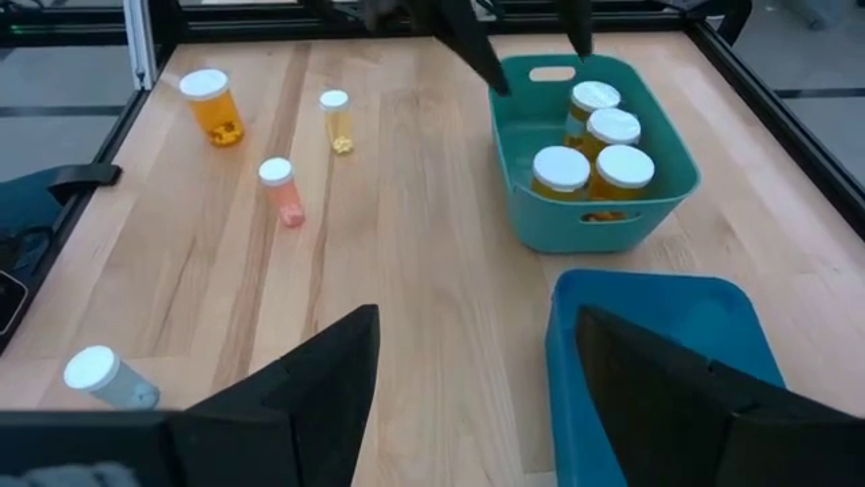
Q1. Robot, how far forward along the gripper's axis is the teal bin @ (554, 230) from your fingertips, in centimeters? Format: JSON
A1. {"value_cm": 23.2}

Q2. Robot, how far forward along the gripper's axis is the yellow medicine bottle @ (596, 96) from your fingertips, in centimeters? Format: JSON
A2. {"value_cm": 33.7}

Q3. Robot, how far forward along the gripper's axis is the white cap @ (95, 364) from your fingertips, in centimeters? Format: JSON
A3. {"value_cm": 11.6}

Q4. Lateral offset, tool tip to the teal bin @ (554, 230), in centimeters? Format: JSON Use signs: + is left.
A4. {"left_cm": -8.4}

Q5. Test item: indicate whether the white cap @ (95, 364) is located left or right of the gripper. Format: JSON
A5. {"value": "left"}

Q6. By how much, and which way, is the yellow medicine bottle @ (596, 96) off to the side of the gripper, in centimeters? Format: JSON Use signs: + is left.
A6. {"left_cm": -14.1}

